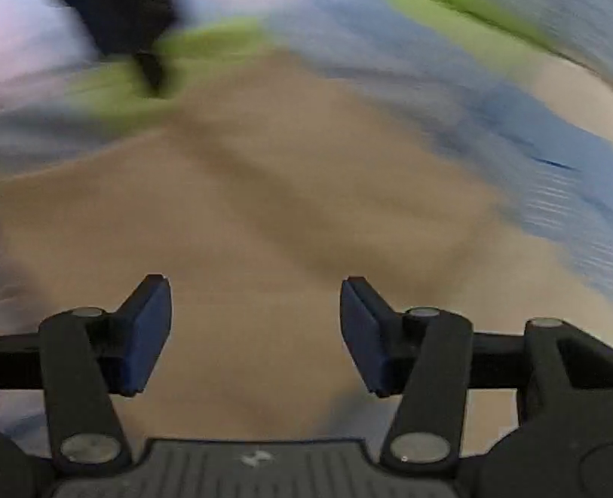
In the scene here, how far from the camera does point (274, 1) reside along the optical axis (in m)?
0.38

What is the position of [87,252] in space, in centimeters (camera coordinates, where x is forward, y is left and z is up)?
(22.7, 9.3, -0.3)

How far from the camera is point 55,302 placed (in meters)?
0.20

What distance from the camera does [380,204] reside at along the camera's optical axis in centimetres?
28.4

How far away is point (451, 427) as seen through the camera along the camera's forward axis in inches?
2.64

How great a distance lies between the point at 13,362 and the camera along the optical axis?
0.276 ft

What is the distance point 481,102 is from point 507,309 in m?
0.17

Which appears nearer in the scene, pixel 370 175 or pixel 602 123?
pixel 370 175

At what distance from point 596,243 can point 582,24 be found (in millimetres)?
208

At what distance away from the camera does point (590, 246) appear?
308 millimetres

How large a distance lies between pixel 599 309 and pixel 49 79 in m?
0.34

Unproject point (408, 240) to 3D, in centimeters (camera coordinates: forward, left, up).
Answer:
(27.5, -5.1, 0.3)

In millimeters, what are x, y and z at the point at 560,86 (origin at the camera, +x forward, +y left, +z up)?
(414, -214, 126)

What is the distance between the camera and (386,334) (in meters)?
0.10

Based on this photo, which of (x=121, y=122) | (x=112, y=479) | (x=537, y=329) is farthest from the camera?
(x=121, y=122)

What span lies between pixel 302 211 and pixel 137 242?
0.08 m

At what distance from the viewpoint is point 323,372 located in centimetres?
22.6

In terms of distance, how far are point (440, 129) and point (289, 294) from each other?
16.3cm

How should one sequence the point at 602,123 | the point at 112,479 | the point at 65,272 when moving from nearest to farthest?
the point at 112,479
the point at 65,272
the point at 602,123

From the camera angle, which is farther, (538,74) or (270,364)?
(538,74)

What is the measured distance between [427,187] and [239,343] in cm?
14.1

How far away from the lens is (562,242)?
30.4cm

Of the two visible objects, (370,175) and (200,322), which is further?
(370,175)
